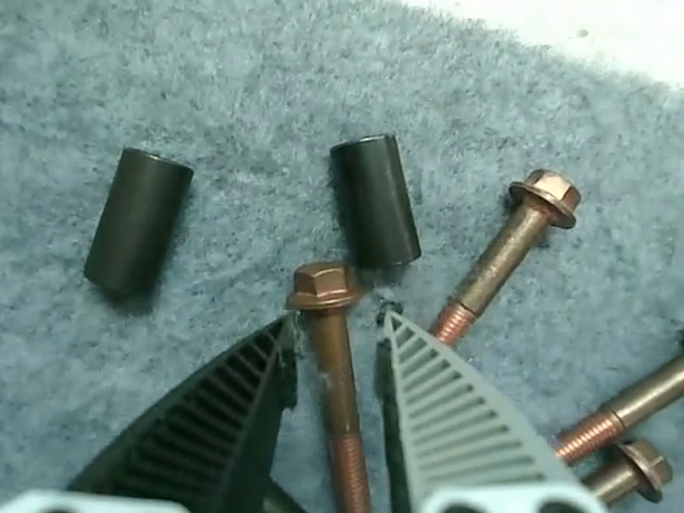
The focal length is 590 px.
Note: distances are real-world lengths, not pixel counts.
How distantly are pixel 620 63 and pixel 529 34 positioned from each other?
32 mm

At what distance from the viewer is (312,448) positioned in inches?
6.52

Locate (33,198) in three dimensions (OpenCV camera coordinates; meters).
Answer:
(-0.079, -0.015, 0.147)

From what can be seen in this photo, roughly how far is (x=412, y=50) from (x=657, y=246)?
99mm

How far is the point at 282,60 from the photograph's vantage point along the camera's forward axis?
0.161 meters

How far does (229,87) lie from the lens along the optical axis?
158 millimetres

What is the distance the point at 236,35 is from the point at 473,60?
2.72 inches

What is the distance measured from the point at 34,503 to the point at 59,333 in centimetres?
8.3

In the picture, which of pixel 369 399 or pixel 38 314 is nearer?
pixel 38 314

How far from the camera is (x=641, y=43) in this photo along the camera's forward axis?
187 millimetres

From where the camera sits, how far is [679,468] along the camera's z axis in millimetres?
193

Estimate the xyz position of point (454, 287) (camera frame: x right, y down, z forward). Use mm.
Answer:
(33, 9, 174)

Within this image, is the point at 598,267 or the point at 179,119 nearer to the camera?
the point at 179,119

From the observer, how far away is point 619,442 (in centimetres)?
18.1

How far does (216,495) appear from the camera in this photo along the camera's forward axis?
8.3cm

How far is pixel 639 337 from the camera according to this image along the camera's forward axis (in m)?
0.188

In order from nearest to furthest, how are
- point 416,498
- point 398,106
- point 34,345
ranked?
1. point 416,498
2. point 34,345
3. point 398,106

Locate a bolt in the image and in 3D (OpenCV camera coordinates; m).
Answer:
[335, 417], at (-0.002, 0.043, 0.158)
